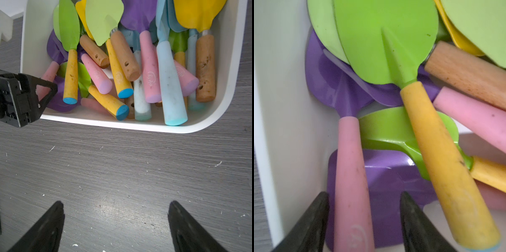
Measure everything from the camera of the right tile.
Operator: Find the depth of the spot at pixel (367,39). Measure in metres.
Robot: Approx. 0.095 metres.
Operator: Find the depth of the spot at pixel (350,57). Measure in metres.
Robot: Approx. 0.095 metres.
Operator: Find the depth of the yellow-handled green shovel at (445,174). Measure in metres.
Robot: Approx. 0.083 metres.
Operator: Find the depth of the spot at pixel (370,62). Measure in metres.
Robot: Approx. 0.098 metres.
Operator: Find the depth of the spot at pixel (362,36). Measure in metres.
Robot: Approx. 0.094 metres.
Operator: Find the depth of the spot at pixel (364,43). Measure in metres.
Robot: Approx. 0.095 metres.
